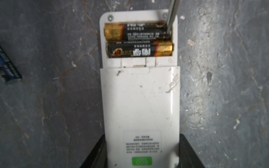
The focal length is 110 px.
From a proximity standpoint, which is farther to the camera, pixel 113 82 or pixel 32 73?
pixel 32 73

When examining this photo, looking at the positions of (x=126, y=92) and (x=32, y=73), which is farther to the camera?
(x=32, y=73)

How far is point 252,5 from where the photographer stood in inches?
2.91

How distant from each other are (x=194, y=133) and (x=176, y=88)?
49mm

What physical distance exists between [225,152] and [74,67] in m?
0.147

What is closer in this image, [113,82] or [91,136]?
[113,82]

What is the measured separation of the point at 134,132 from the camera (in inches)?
3.23

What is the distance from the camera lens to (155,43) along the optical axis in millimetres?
73

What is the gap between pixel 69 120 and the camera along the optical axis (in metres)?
0.106

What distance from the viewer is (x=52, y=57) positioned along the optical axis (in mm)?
98

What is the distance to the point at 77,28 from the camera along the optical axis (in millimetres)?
92

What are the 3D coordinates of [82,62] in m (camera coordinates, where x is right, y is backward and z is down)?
(-0.043, -0.096, -0.017)

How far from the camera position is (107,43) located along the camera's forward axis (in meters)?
0.078

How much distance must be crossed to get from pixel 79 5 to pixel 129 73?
66 mm

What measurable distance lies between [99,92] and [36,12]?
0.078 metres

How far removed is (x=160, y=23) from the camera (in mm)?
72

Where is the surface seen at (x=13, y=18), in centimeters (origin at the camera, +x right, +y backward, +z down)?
(-9.8, -9.7, -5.0)

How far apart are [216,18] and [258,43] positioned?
0.123 feet

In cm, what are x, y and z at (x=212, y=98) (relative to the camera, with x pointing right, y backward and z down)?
(6.5, -8.9, 1.1)

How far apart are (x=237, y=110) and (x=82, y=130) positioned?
0.134 m

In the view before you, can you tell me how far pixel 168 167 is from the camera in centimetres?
8.4
